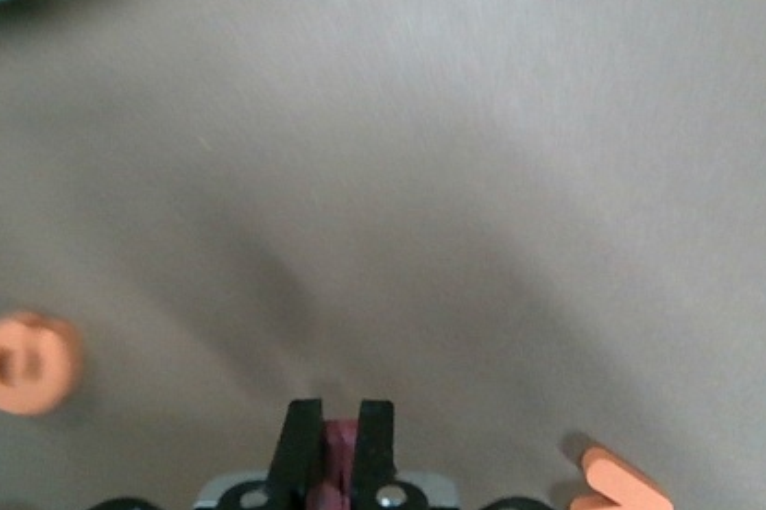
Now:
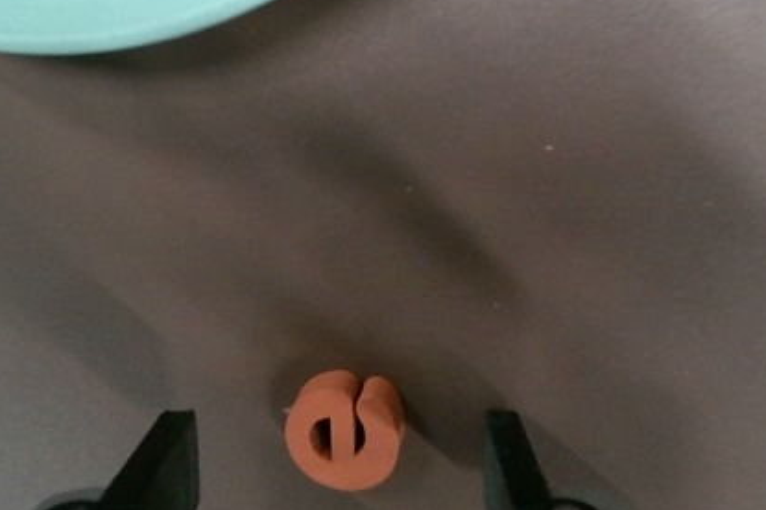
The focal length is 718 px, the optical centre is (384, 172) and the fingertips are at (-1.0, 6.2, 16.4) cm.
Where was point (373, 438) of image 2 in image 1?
[43, 369]
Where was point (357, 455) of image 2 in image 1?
[28, 384]
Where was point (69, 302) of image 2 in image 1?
out of view
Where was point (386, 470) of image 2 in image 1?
[52, 402]
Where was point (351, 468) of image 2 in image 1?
[19, 394]
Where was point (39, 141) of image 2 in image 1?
out of view
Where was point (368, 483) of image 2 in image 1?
[32, 409]
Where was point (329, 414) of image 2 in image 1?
[9, 344]
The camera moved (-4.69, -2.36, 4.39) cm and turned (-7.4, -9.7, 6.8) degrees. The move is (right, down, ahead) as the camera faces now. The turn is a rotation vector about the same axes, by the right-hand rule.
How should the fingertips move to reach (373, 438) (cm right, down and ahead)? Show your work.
In image 1: (43, 369)
Lens distortion: small
Corrected for the turn = (43, 369) rotated by (7.4, 9.7, -6.8) degrees = (207, 292)
Parallax in x = 207 - 373 = -166 px
Pixels from centre = 207 - 384 = -177 px
Depth = (focal length * move right - pixels from centre * move ahead) / parallax = (718 * (-4.69) - (-177) * 4.39) / (-166) = (-3367.42 - (-777.03)) / (-166) = -2590.39 / (-166) = 15.6 cm
Right of the camera = (x - centre x) * depth / focal length = (373 - 384) * 15.6 / 718 = -0.2 cm
Down from the camera = (y - centre y) * depth / focal length = (438 - 172) * 15.6 / 718 = 5.8 cm
From the fingertips = (right, down, depth) - fingertips = (-0.2, 5.8, 15.6) - (-1.0, 6.2, 16.4) = (0.8, -0.4, -0.8) cm
Between the fingers? yes
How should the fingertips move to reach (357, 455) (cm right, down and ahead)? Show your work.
In image 1: (28, 384)
Lens distortion: small
Corrected for the turn = (28, 384) rotated by (7.4, 9.7, -6.8) degrees = (196, 306)
Parallax in x = 196 - 357 = -161 px
Pixels from centre = 196 - 384 = -188 px
Depth = (focal length * move right - pixels from centre * move ahead) / parallax = (718 * (-4.69) - (-188) * 4.39) / (-161) = (-3367.42 - (-825.32)) / (-161) = -2542.1 / (-161) = 15.8 cm
Right of the camera = (x - centre x) * depth / focal length = (357 - 384) * 15.8 / 718 = -0.6 cm
Down from the camera = (y - centre y) * depth / focal length = (455 - 172) * 15.8 / 718 = 6.2 cm
From the fingertips = (right, down, depth) - fingertips = (-0.6, 6.2, 15.8) - (-1.0, 6.2, 16.4) = (0.4, 0.0, -0.6) cm
Between the fingers? yes
